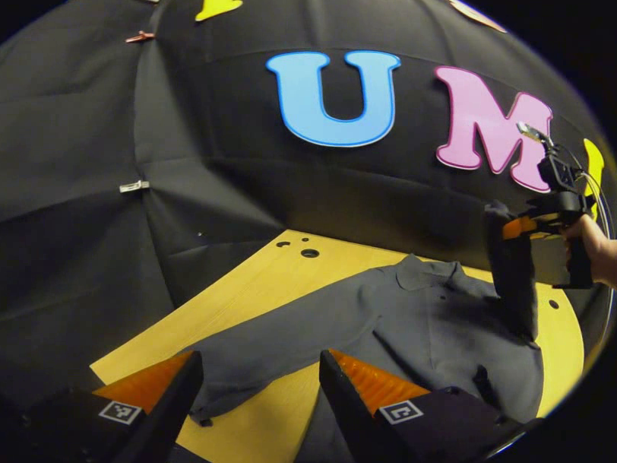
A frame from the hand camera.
Input: what is distance of the spot at column 265, row 341 to the camera
Measure in cm.
Output: 36.6
Input: what is distance of the dark grey collared shirt at column 428, row 325 to the camera
Measure in cm.
Output: 41.2
Input: what is distance of the yellow wooden table at column 262, row 287 to the camera
Measure in cm.
Output: 52.3
